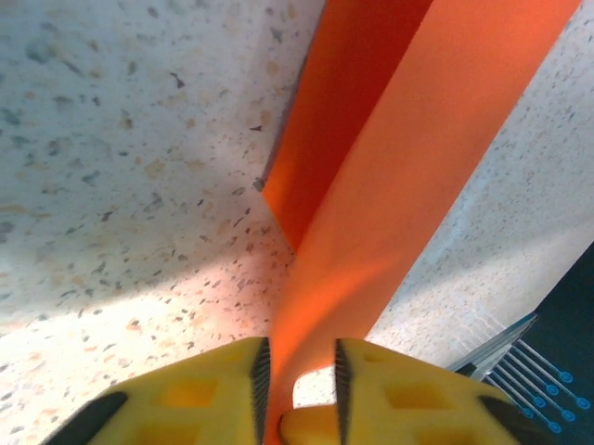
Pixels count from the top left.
### Taking the speckled table seen at [121, 139] as the closer one, how much farther is the spot at pixel [250, 257]? Don't use digits.
Four centimetres.

### please estimate depth for the spot at pixel [118, 241]
Don't use digits.
Eight centimetres.

### Compared with the spot at pixel [357, 352], is the spot at pixel [458, 208] farther from the camera?
Yes.

### Between the spot at pixel [329, 415] and the spot at pixel [561, 122], which is further from where the shot was taken?
The spot at pixel [561, 122].

